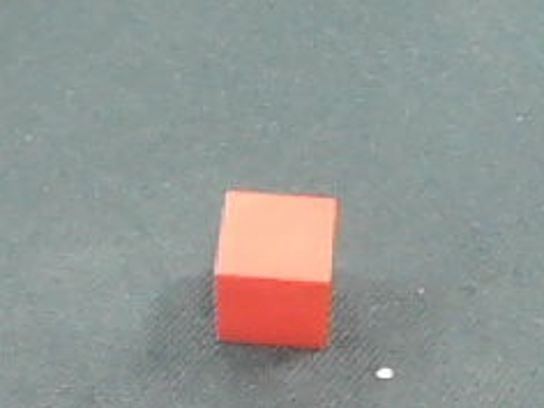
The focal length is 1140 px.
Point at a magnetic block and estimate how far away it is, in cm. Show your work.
Pixel: (273, 257)
Opposite edges: (269, 344), (280, 195)
Apparent span = √((280 - 269)² + (344 - 195)²) = 149 px
True span ≈ 4.5 cm
Depth = focal length × true span / apparent span = 1140 × 4.5 / 149 = 34.4 cm
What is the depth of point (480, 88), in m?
0.428
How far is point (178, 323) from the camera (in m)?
0.355
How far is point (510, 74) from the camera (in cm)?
43.5
